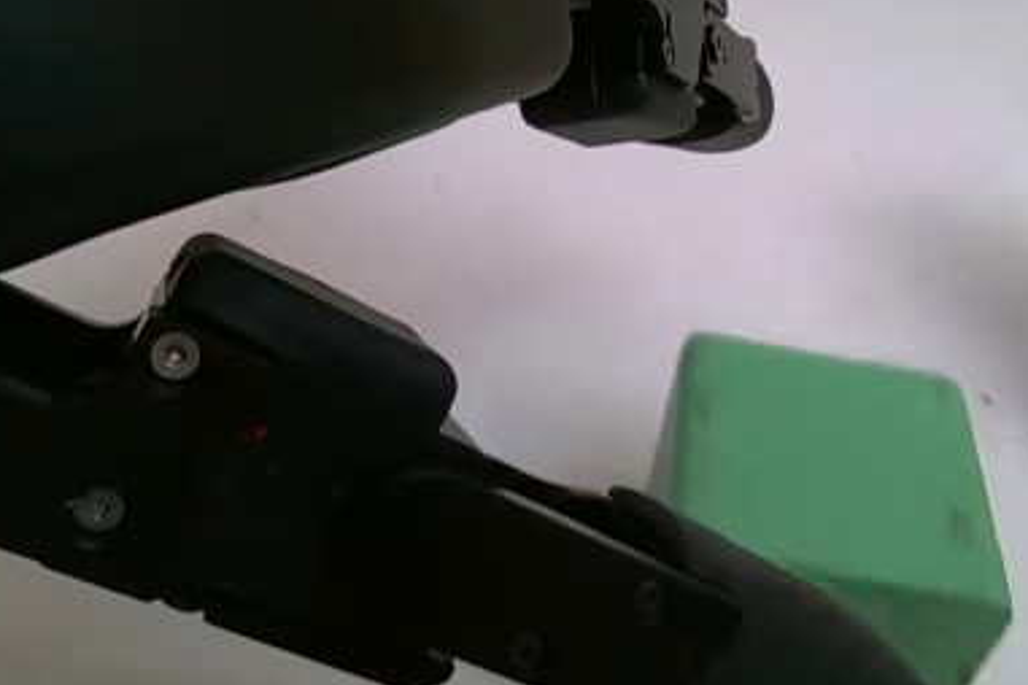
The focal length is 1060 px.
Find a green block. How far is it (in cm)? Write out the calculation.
Location: (835, 465)
Edges: (685, 350), (1008, 590)
Size in pixels = √((1008 - 685)² + (590 - 350)²) = 402 px
Physical size ≈ 5.8 cm
Distance from the camera = focal length × physical size / size in pixels = 1060 × 5.8 / 402 = 15.3 cm
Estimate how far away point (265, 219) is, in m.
0.274
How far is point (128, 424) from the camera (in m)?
0.080
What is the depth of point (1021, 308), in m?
0.265
